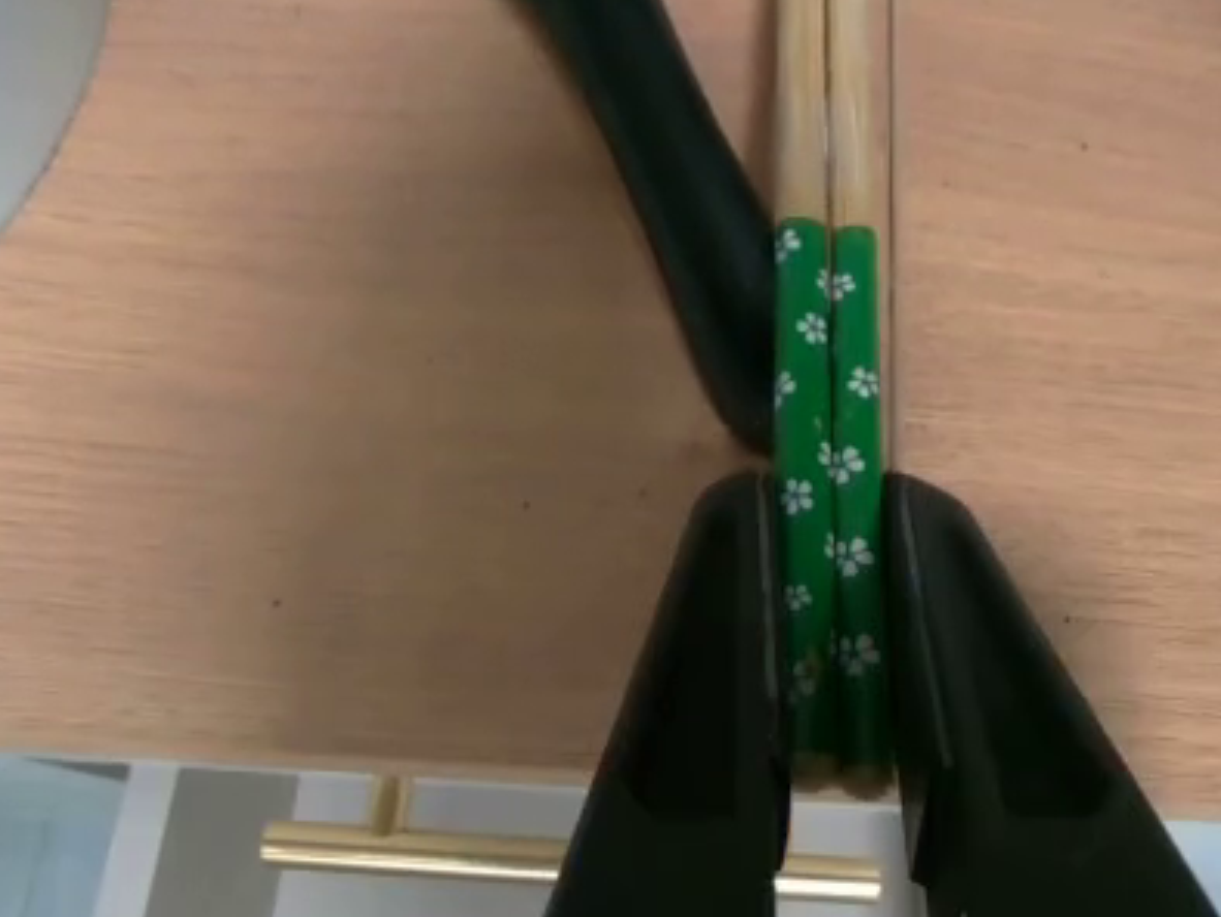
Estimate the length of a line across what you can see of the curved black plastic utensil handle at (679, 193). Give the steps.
True span ≈ 1.9 cm
Opposite edges: (635, 215), (738, 165)
Span in the image = √((738 - 635)² + (215 - 165)²) = 114 px
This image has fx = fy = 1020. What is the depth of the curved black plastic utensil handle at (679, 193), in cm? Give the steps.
Depth = focal length × true span / span in the image = 1020 × 1.9 / 114 = 17.0 cm
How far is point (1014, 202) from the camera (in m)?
0.19
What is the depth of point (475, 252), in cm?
16.9
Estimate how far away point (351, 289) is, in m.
0.16
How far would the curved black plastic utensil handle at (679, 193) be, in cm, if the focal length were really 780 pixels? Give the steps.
Depth = focal length × true span / span in the image = 780 × 1.9 / 114 = 13.0 cm
